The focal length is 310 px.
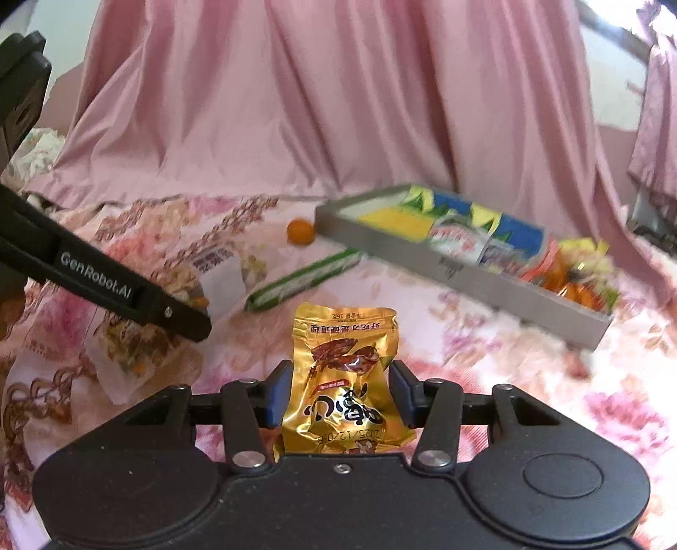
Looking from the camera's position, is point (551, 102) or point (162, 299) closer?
point (162, 299)

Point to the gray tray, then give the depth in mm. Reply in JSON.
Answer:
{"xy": [465, 270], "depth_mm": 279}

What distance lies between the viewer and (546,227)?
0.442m

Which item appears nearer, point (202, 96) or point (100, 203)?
point (100, 203)

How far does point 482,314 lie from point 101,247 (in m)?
0.429

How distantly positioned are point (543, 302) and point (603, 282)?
97mm

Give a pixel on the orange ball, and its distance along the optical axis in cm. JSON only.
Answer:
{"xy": [301, 231], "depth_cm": 35.9}

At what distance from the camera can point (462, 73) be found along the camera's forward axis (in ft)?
1.251

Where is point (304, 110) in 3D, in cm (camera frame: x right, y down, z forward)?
(-6.7, -32.7, 49.9)

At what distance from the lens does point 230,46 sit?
0.464 meters

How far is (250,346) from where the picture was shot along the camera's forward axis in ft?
0.707

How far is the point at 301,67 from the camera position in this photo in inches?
16.74

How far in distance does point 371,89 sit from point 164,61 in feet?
1.312

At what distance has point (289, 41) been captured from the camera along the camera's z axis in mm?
400

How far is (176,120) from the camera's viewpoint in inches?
19.48

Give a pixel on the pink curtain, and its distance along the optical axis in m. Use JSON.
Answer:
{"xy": [339, 106], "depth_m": 0.470}

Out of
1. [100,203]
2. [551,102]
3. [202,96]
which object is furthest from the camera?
[202,96]

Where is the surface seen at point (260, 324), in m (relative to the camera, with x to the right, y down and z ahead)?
(-0.062, 0.024, 0.236)

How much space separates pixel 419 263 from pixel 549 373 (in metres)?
0.163

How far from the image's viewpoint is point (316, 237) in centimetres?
37.9
